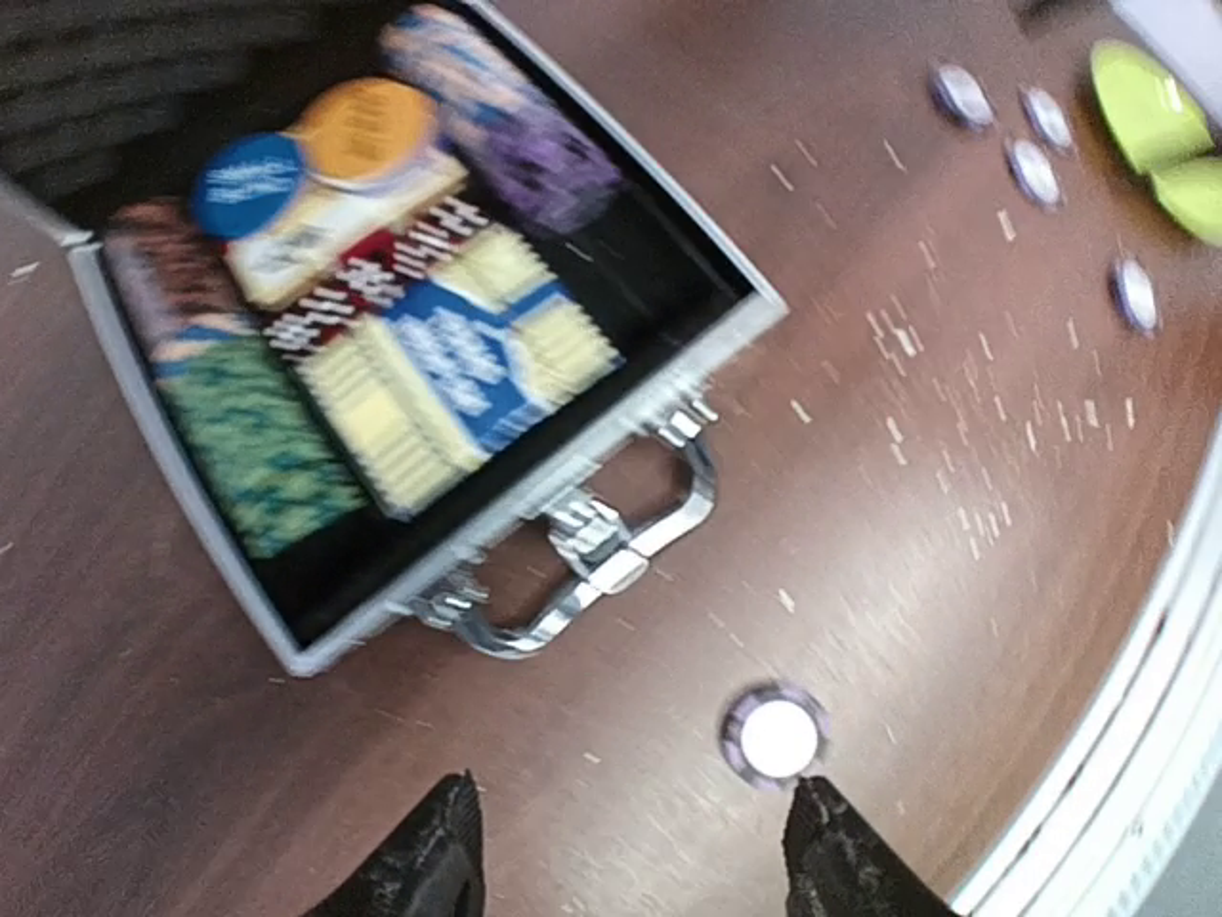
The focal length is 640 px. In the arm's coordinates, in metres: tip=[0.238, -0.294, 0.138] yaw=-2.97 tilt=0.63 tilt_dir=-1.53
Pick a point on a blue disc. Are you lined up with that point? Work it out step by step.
Blue disc: at (249, 182)
Where the gripper would land, going straight down: (599, 700)
Gap right in the image ≈ -0.141 m
Gap up in the image ≈ 0.184 m
Image right, in the arm's axes = (cos(yaw), sin(yaw)) = (cos(-2.97), sin(-2.97)) = (-0.985, -0.171)
Image up, in the arm's axes = (-sin(yaw), cos(yaw)) = (0.171, -0.985)
Move = gap right × image right + gap up × image up = -0.141 × (-0.985, -0.171) + 0.184 × (0.171, -0.985) = (0.170, -0.157) m
New position = tip + move = (0.238, -0.294) + (0.170, -0.157) = (0.408, -0.451) m
Length of the move = √(0.170² + (-0.157)²) = 0.231 m
Lined up (within 0.02 m)? 0.231 ≥ 0.02, so no
